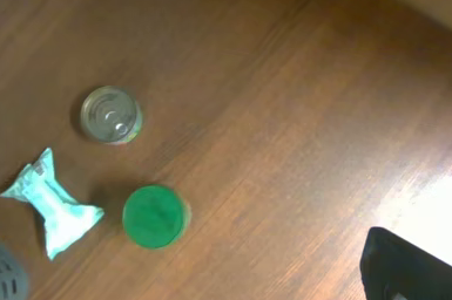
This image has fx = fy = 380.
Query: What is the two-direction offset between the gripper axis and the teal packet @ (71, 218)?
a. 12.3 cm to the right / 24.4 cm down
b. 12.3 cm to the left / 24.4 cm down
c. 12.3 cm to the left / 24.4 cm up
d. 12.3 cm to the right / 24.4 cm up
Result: b
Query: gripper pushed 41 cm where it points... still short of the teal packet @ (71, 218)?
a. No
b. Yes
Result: a
